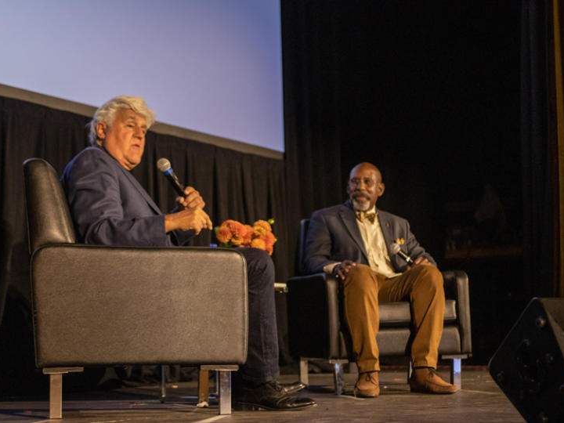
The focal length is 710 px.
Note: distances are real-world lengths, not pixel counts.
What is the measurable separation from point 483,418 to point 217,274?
0.94m

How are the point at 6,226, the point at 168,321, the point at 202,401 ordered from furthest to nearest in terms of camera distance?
1. the point at 6,226
2. the point at 202,401
3. the point at 168,321

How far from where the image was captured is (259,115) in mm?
4971

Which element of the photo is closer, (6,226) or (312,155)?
(6,226)

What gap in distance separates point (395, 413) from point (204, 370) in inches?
28.4

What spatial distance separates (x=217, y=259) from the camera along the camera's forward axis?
233cm

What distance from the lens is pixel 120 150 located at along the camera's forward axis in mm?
2684

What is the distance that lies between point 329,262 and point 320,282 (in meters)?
0.29

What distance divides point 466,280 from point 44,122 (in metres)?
2.19

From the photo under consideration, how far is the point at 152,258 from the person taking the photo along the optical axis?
2.27 meters

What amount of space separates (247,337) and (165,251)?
1.26 feet

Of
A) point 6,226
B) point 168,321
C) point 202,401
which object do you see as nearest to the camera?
point 168,321

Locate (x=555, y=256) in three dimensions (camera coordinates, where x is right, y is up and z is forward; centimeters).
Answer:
(167, -28, 426)

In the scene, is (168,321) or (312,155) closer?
(168,321)

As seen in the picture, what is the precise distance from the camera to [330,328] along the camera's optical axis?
10.0 ft

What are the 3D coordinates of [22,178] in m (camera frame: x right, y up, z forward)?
(-1.22, 0.16, 3.37)

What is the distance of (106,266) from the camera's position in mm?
2232

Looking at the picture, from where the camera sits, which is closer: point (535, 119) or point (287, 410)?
point (287, 410)

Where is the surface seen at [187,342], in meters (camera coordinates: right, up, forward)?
(-0.30, -0.42, 2.26)

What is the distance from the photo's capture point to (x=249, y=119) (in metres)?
4.88

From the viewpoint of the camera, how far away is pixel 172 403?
274 centimetres

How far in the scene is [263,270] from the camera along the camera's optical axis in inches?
98.8

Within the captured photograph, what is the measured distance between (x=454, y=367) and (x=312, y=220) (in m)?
1.01
